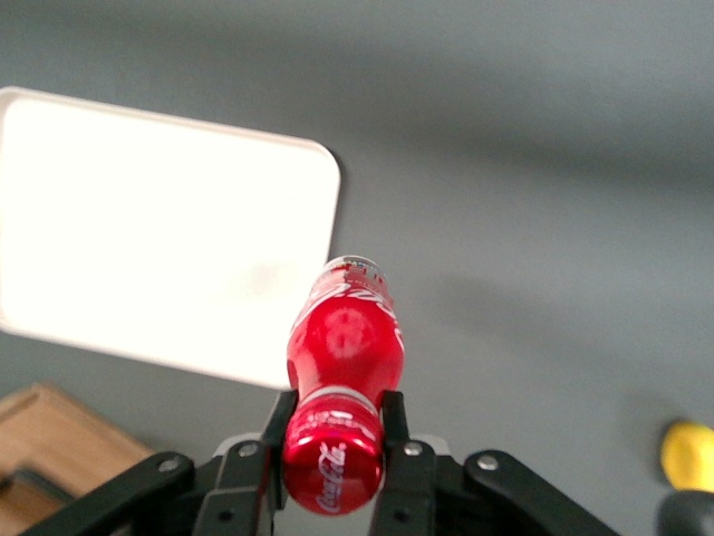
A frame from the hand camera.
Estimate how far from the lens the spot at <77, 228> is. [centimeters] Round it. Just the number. 46
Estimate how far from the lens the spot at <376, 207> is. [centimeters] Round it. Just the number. 44
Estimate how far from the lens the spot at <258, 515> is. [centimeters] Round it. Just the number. 8
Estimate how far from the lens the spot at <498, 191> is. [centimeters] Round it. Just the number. 43
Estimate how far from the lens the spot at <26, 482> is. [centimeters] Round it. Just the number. 41
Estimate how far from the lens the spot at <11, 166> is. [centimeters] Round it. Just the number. 45
